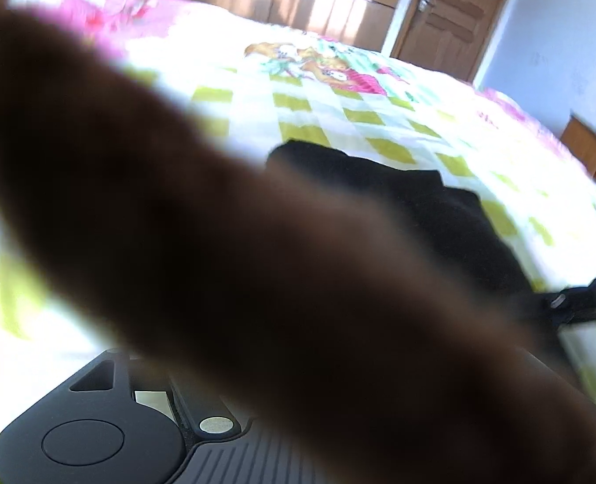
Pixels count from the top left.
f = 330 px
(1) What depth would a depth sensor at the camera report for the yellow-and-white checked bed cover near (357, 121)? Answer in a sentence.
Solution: The yellow-and-white checked bed cover near (357, 121) appears at a camera distance of 44.1 centimeters.
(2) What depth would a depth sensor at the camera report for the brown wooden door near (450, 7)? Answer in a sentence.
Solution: The brown wooden door near (450, 7) appears at a camera distance of 214.1 centimeters.
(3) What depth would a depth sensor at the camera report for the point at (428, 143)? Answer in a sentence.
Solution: The point at (428, 143) appears at a camera distance of 45.0 centimeters.
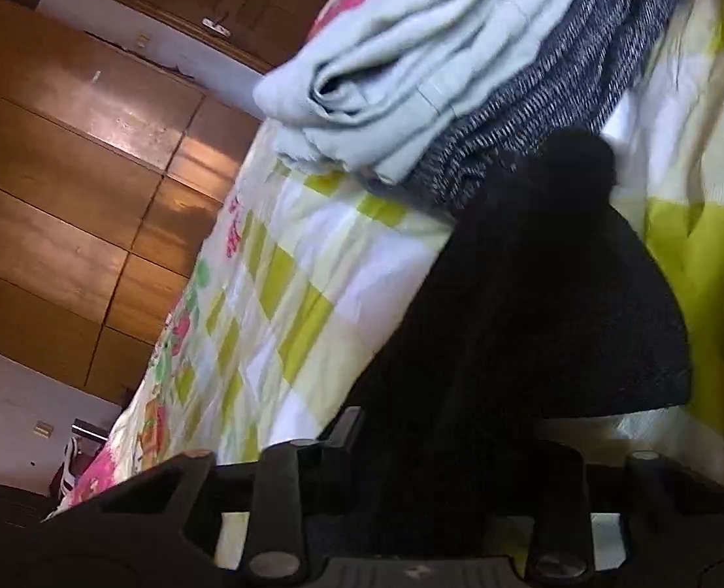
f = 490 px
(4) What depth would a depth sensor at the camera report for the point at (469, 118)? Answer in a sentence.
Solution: The point at (469, 118) appears at a camera distance of 16.3 centimeters.
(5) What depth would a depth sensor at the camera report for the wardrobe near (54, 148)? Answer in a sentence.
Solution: The wardrobe near (54, 148) appears at a camera distance of 191.4 centimeters.
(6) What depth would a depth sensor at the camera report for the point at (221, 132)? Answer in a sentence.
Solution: The point at (221, 132) appears at a camera distance of 216.8 centimeters.
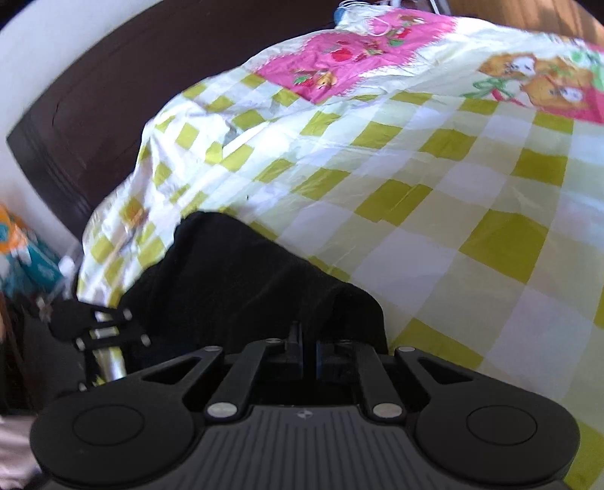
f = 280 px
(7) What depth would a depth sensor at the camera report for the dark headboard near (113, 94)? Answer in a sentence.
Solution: The dark headboard near (113, 94) appears at a camera distance of 60.6 centimeters.
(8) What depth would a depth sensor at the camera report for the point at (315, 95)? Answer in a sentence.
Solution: The point at (315, 95) appears at a camera distance of 54.9 centimeters.
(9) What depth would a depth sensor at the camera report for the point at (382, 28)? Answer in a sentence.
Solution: The point at (382, 28) appears at a camera distance of 69.9 centimeters.
